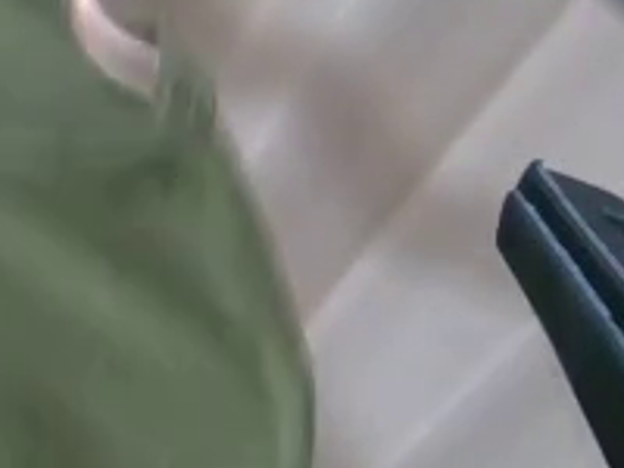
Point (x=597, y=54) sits 0.546 m from the camera.
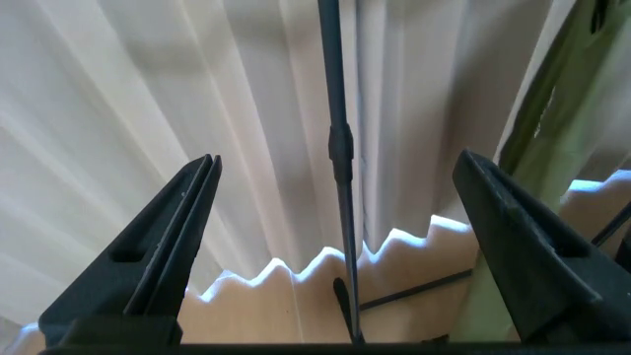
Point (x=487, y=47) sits 0.619 m from the camera.
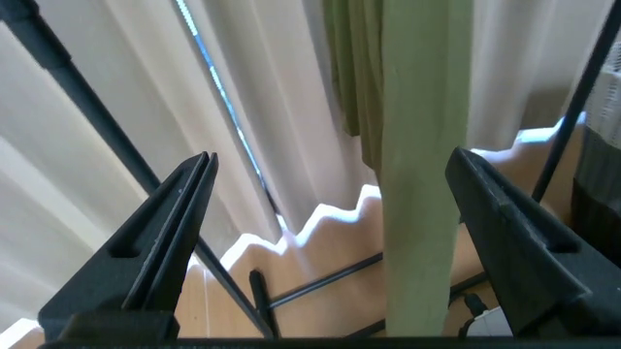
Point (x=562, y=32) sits 0.723 m from the camera.
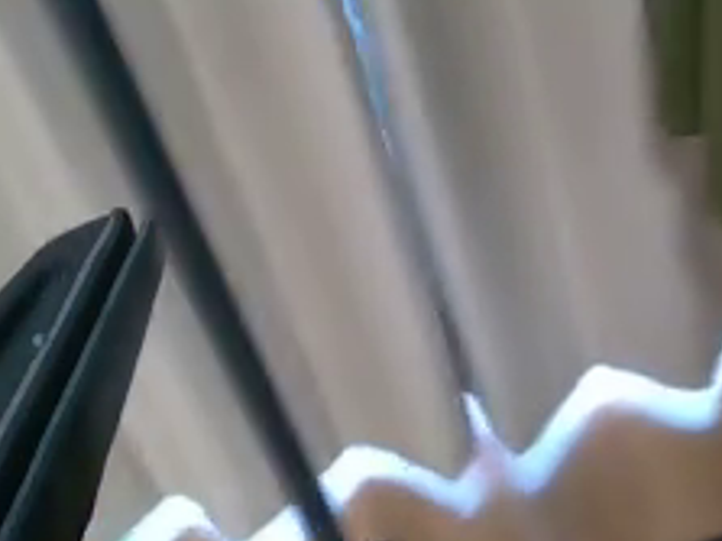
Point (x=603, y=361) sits 1.004 m from the camera.
